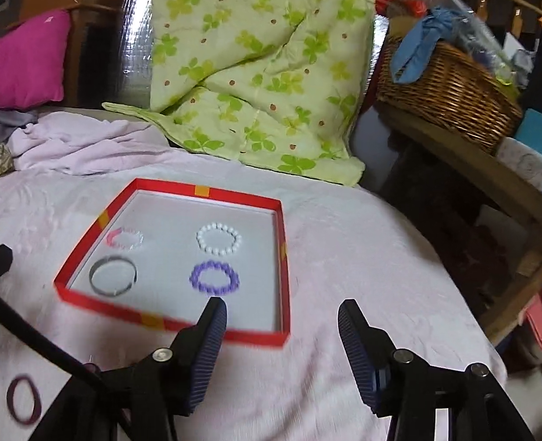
### How far does the red-rimmed tray located at (284, 275) lie from the point of view of this shot?
0.329 m

### Could you check which is nearer to the camera, the wicker basket located at (447, 94) or the green clover quilt located at (258, 46)?
the wicker basket

### The wicker basket located at (447, 94) and point (246, 165): distance?
0.547 m

### Estimate the camera's range to point (504, 169).
0.327 m

### ok so point (390, 259) and point (122, 262), which one is further away from the camera in this shot
point (390, 259)

### What distance is point (246, 165) from the camera at?
0.671 m

### How far away does point (398, 362) sit from the point where this was shot?
0.069 m

